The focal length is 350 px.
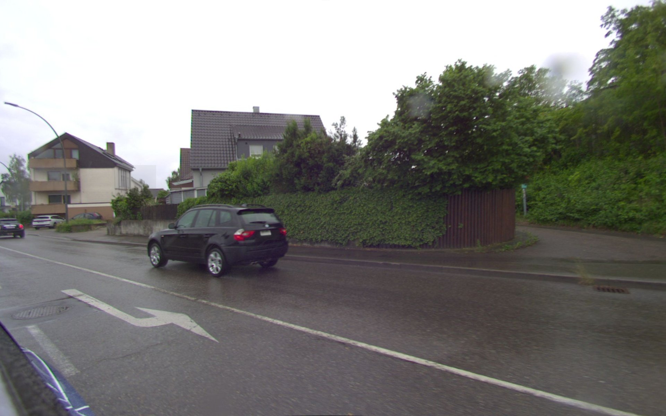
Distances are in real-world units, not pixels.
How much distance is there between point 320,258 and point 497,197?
5.60 metres

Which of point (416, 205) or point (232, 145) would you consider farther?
point (232, 145)

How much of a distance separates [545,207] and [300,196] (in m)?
10.8

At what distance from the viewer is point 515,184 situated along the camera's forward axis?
10426mm

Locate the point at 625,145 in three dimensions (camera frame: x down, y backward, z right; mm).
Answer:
(-2512, -14648, 12620)

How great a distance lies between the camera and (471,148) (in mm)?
10589

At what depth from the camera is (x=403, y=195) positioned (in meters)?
10.5

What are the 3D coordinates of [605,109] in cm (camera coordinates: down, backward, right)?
(-402, -1476, 1185)

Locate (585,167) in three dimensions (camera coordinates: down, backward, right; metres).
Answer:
(-1.72, -15.39, 11.48)

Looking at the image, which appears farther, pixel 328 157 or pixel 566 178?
pixel 566 178

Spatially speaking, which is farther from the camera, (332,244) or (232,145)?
(232,145)

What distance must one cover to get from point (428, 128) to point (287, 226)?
17.6 feet

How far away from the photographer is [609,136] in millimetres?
15674

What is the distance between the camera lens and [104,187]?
4386 centimetres

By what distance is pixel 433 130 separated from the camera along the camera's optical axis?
1017 cm

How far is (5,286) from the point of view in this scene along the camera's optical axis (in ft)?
23.8

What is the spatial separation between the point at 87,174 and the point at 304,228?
46305 mm

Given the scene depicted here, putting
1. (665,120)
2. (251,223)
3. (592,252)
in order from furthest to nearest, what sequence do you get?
(665,120) → (592,252) → (251,223)

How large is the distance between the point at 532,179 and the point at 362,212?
514cm

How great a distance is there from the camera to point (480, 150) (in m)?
9.84

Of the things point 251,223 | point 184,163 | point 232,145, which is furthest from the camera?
point 184,163

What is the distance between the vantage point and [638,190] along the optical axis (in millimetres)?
12340

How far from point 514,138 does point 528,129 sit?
0.67 m
